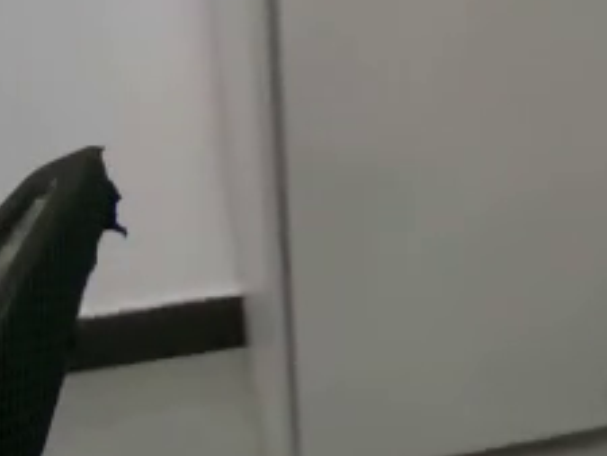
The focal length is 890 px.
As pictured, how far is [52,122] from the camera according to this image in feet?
2.001

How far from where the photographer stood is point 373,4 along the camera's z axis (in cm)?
34.0

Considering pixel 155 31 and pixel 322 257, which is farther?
pixel 155 31

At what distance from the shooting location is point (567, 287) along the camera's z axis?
1.606 feet

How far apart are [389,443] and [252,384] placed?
0.219 m

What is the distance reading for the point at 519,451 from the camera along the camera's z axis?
0.683m

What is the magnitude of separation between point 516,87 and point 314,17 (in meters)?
0.104

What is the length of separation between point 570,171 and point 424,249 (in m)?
0.082

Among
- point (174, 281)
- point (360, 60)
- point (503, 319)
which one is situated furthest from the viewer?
point (174, 281)

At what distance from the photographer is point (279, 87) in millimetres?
355

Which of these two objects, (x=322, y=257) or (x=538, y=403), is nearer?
(x=322, y=257)

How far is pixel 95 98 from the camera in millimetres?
604

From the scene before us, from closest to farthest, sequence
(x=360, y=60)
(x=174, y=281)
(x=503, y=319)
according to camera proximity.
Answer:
1. (x=360, y=60)
2. (x=503, y=319)
3. (x=174, y=281)

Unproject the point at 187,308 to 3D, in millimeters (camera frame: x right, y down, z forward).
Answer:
(-96, 66, 741)

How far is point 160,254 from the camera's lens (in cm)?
70.4

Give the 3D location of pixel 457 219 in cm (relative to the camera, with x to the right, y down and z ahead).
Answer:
(7.5, -0.4, 43.1)

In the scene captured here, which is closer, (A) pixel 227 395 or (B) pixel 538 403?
(B) pixel 538 403

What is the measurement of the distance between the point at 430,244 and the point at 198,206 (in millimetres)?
285

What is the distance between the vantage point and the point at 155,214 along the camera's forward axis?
0.677 m

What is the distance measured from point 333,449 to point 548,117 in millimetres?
253

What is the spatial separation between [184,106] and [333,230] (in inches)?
9.64

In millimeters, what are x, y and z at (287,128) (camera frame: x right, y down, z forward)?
(-7, -42, 369)

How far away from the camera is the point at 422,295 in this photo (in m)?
0.463
